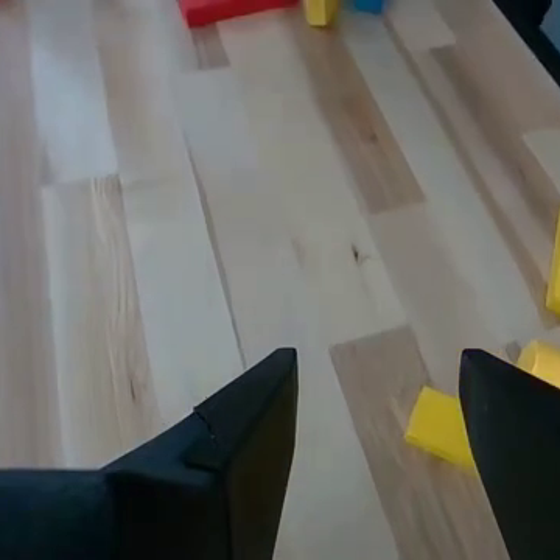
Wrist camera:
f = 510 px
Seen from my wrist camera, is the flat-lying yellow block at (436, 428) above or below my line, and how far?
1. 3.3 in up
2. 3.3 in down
2. 3.3 in down

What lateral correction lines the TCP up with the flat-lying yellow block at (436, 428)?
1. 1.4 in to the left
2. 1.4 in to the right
2. 1.4 in to the right

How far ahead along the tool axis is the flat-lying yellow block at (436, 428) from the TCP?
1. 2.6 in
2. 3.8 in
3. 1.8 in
2. 3.8 in

